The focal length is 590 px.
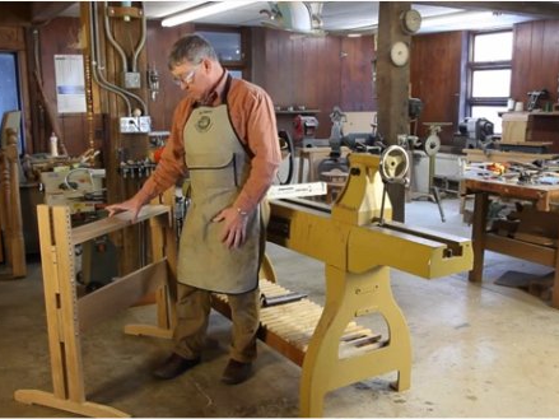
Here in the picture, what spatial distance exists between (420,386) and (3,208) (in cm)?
313

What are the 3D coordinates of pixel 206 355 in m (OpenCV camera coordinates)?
(-0.36, 0.73, 2.92)

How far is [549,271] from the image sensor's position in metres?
4.42

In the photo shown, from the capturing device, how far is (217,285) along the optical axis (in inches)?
97.1

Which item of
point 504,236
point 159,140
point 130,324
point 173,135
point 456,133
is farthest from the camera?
point 456,133

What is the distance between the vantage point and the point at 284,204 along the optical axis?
2.60 meters

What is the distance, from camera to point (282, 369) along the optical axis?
9.13 ft

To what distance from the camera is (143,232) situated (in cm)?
373

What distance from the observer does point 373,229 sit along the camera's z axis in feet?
7.04

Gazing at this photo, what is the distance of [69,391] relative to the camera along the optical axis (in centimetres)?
233

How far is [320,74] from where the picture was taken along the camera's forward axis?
9217 mm

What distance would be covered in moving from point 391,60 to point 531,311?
2397 millimetres

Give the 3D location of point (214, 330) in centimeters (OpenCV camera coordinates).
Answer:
(-36, 67, 325)

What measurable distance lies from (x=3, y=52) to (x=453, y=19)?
5449 mm

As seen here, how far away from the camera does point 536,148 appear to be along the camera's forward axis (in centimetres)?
653

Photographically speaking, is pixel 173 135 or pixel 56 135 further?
pixel 56 135

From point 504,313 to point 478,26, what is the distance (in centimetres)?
543

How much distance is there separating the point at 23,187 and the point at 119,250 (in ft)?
3.75

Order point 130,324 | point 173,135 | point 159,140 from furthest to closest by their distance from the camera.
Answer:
point 159,140, point 130,324, point 173,135

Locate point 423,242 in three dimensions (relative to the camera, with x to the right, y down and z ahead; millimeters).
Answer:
(482, 111, 1993)

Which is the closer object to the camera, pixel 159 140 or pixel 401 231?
pixel 401 231

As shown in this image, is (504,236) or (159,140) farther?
(159,140)

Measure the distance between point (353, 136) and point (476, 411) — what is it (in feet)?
13.8
